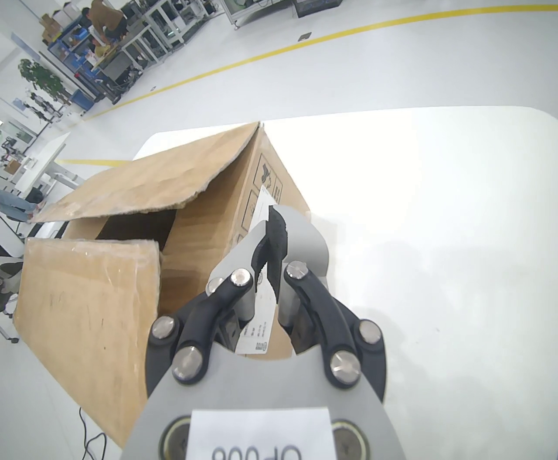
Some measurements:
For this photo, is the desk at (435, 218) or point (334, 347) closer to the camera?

Point (334, 347).

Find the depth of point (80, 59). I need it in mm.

3976 mm.

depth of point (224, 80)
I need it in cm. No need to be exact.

221 cm.

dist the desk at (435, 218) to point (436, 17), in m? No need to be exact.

2.02 m.

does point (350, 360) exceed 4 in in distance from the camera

No.

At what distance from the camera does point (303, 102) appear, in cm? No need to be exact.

146 cm.

